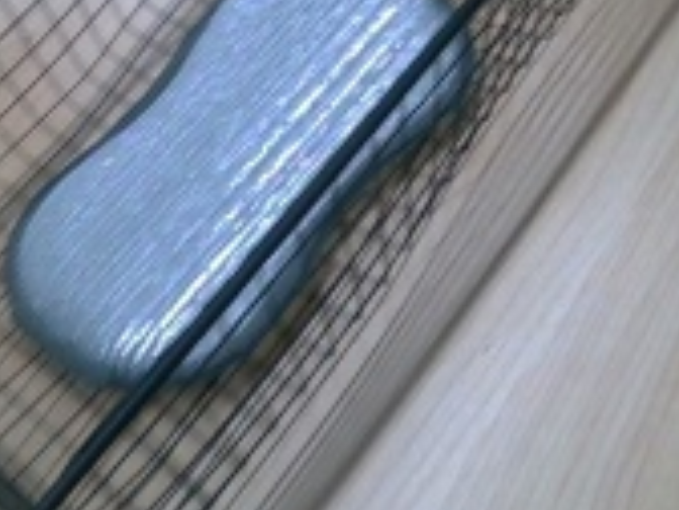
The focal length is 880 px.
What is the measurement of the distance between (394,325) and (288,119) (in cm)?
7.3

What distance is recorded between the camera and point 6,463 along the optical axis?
0.252 meters

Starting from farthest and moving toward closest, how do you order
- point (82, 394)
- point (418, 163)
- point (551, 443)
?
point (418, 163)
point (82, 394)
point (551, 443)

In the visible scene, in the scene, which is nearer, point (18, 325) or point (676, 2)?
point (18, 325)

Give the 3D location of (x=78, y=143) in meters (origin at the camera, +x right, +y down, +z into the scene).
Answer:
(-0.096, -0.041, 0.311)

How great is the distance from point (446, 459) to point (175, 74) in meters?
0.152

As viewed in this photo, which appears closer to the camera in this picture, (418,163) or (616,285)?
(616,285)

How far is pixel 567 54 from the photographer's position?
0.984ft

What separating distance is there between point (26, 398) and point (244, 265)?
11.3 centimetres

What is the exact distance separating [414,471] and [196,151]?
0.381 feet

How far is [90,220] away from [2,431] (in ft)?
0.226

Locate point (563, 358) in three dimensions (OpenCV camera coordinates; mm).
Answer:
(60, 28, 249)

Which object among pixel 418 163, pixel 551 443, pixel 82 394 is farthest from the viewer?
pixel 418 163

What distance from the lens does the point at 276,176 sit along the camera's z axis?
10.53 inches

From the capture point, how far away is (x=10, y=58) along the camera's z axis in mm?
338

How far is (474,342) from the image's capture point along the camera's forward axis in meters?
0.255

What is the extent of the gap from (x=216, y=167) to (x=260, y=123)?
0.021m

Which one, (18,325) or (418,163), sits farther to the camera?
(418,163)

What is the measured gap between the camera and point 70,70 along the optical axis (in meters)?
0.330

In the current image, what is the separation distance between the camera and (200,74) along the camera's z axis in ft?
0.954

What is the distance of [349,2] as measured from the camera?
0.982ft

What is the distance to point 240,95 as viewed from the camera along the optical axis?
285 mm

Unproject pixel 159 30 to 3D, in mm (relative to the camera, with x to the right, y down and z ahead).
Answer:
(-71, -88, 334)
